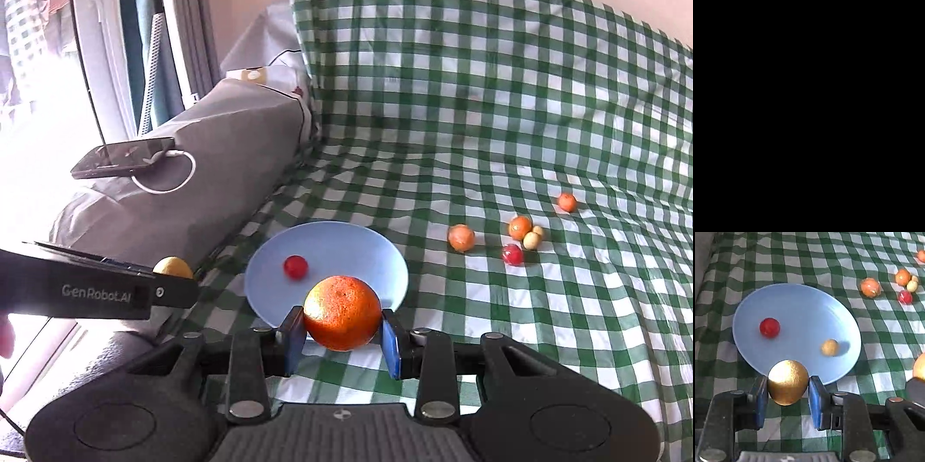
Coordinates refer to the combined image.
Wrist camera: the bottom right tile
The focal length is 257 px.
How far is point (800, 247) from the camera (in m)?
0.573
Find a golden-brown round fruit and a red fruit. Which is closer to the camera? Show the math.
Golden-brown round fruit: pixel (788, 382), depth ~ 12.8 cm
Red fruit: pixel (904, 297), depth ~ 49.6 cm
Comparison: 12.8 < 49.6
Closer: golden-brown round fruit
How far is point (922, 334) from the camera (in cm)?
45.4
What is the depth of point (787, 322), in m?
0.416
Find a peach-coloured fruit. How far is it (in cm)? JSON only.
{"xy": [870, 287], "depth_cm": 49.3}
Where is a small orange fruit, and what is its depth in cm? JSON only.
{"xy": [903, 276], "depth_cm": 53.4}
